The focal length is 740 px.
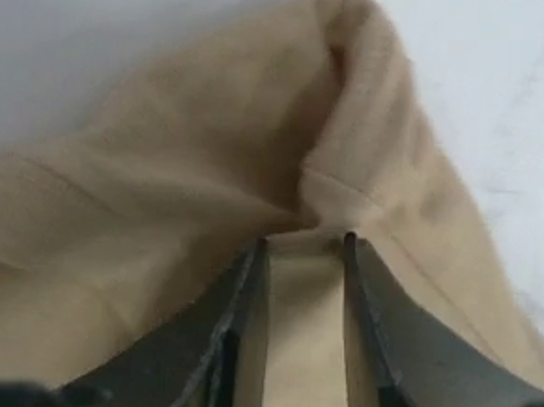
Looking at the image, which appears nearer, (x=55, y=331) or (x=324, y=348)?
(x=55, y=331)

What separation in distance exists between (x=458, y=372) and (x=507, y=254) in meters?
0.156

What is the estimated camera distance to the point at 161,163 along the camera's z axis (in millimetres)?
138

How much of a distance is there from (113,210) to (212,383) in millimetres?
58

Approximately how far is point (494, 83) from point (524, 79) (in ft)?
0.044

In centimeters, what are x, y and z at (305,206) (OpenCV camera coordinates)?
(0.7, 0.0, 14.9)

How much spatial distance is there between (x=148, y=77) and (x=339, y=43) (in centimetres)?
4.0

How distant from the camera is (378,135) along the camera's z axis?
149 millimetres

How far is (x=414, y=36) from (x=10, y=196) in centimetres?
10.9

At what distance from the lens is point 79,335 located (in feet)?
0.457

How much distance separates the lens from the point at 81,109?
0.468 feet

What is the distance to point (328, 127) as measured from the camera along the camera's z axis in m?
0.146

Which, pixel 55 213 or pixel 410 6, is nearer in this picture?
pixel 55 213

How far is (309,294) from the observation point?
0.515ft

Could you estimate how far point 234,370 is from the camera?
10.3 centimetres

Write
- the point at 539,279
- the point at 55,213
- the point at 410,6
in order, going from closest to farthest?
the point at 55,213
the point at 410,6
the point at 539,279

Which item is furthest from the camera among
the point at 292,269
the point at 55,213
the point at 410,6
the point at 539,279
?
the point at 539,279

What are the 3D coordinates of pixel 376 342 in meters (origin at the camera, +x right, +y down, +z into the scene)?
(0.013, 0.017, 0.093)

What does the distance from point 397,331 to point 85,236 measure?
0.213 ft

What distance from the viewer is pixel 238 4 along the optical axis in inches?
6.13

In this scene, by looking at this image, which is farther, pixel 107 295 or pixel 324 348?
pixel 324 348

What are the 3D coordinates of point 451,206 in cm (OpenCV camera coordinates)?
(4.3, 0.1, 17.6)

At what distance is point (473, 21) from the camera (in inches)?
7.74
